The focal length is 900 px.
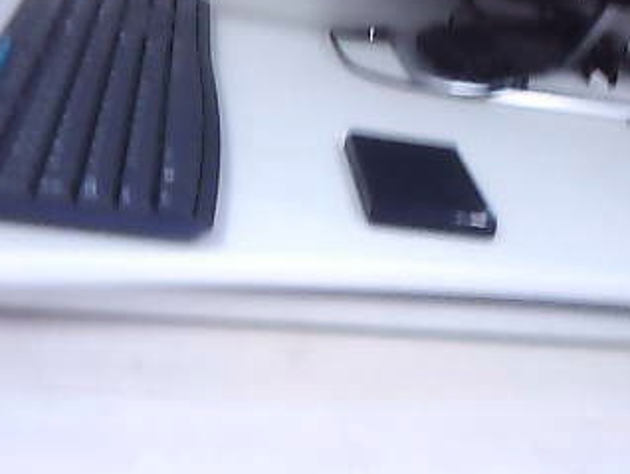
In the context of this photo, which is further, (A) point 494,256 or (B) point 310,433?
(A) point 494,256

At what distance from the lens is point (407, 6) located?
88.4 centimetres

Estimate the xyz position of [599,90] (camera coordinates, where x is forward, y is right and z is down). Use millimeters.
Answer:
(835, 265, -137)

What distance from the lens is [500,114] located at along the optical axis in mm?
744

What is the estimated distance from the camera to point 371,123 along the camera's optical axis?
67.4cm

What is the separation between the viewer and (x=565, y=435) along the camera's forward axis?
47.5cm

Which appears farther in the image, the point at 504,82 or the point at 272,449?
the point at 504,82

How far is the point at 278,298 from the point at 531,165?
26.2 centimetres

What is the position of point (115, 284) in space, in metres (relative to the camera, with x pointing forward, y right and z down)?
(0.454, -0.099, 0.024)

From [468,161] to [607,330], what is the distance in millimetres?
172

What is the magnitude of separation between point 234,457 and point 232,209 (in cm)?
15.6

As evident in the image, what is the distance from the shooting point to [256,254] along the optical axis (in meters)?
0.478

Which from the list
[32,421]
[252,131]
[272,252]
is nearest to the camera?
[32,421]

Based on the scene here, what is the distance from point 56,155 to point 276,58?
0.997 feet

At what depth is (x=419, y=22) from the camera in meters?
0.893

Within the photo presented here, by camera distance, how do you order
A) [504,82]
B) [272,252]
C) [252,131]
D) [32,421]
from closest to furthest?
1. [32,421]
2. [272,252]
3. [252,131]
4. [504,82]

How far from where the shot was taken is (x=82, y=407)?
1.413 ft

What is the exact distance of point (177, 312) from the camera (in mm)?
488

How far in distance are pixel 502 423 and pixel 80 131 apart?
0.946 ft

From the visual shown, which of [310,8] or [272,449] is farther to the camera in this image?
[310,8]

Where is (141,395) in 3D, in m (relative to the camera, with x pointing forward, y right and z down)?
(0.445, -0.085, 0.078)

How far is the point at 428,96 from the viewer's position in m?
0.751

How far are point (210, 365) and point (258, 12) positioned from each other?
1.601 feet
